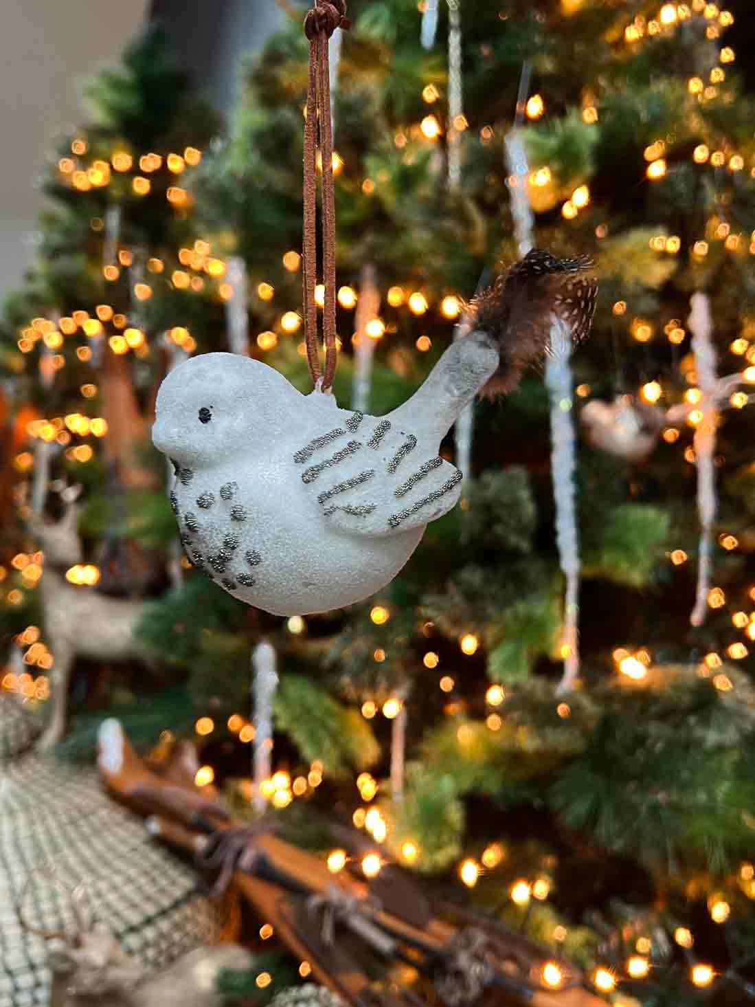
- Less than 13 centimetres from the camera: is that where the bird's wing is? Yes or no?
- No
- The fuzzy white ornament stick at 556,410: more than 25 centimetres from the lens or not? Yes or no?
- Yes
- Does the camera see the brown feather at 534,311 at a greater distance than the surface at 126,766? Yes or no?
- No
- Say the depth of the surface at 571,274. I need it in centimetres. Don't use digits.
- Twenty-five centimetres
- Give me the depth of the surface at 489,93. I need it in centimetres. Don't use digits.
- Forty-nine centimetres
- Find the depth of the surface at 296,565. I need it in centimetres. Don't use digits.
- Twenty-four centimetres
